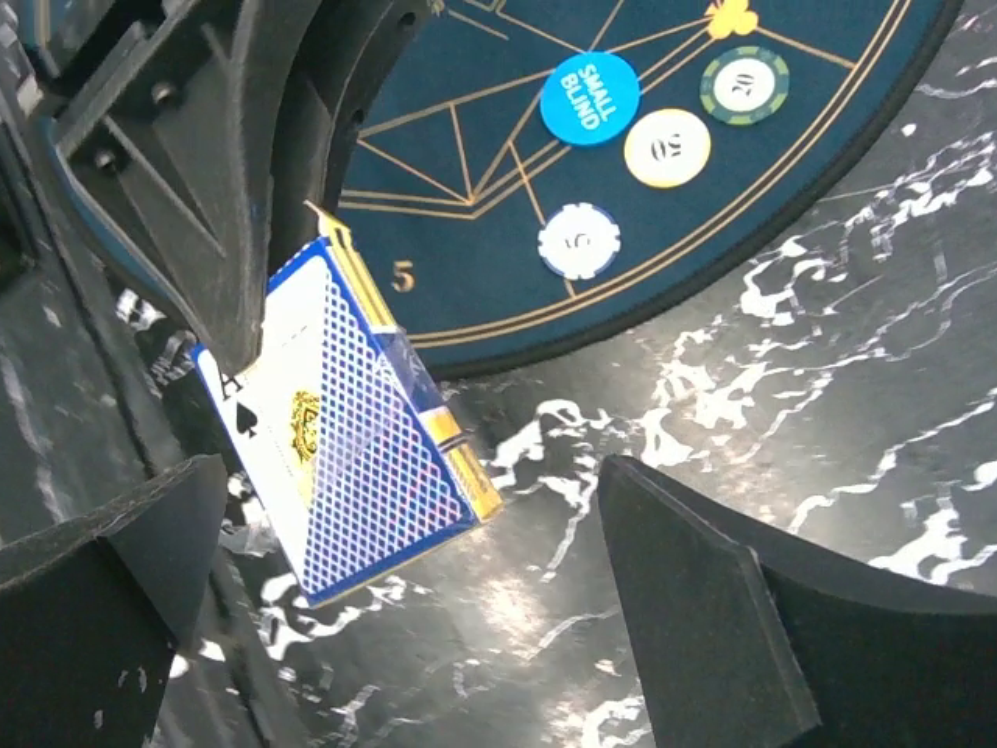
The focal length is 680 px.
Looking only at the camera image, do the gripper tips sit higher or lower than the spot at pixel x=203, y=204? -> In the camera image, the gripper tips appear lower than the spot at pixel x=203, y=204.
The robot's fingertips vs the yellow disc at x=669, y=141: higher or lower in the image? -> In the image, the robot's fingertips appear lower than the yellow disc at x=669, y=141.
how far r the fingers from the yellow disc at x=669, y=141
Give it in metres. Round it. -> The distance from the fingertips to the yellow disc at x=669, y=141 is 0.26 m.
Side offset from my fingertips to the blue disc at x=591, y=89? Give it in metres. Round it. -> Measured sideways from the fingers, the position of the blue disc at x=591, y=89 is 0.09 m right.
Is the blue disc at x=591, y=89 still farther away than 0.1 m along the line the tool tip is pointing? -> yes
